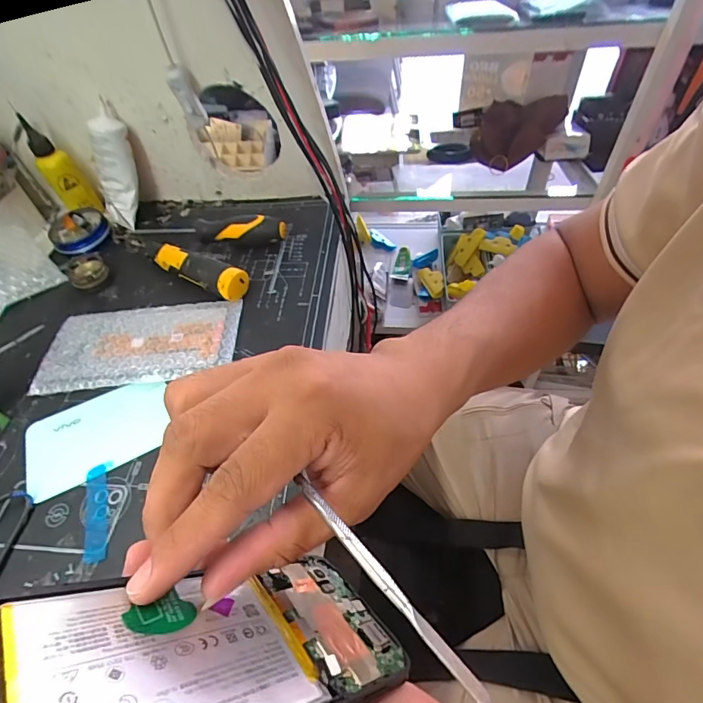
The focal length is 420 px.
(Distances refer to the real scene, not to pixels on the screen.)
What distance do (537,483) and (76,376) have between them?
0.407m

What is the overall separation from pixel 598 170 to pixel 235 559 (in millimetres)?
935

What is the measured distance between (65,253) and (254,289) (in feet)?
0.744

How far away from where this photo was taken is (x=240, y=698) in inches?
5.36

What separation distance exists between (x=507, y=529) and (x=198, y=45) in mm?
560

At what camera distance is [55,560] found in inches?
11.08

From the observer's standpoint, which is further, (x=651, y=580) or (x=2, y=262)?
(x=2, y=262)

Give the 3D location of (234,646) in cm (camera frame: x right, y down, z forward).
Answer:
(-4.2, 10.5, 15.3)

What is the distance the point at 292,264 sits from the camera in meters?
0.441

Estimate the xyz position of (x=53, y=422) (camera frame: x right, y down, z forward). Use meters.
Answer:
(-0.241, 0.057, 0.343)

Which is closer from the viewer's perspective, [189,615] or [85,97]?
[189,615]

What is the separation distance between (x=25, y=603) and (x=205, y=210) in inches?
17.74

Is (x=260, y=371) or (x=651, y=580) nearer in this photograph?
(x=260, y=371)

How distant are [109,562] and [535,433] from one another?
1.426 ft

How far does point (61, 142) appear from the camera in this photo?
0.460m

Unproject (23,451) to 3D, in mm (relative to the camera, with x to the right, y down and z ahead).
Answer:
(-258, 79, 333)

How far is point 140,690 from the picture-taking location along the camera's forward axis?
12.4cm

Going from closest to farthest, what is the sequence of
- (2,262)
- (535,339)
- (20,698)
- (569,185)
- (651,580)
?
1. (20,698)
2. (651,580)
3. (535,339)
4. (2,262)
5. (569,185)

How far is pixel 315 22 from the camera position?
614mm

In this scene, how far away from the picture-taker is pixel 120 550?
0.930 feet

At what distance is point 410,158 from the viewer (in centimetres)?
84.9

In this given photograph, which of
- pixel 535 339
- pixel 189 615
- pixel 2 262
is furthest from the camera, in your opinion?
pixel 2 262

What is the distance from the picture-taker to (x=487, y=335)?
0.264 meters
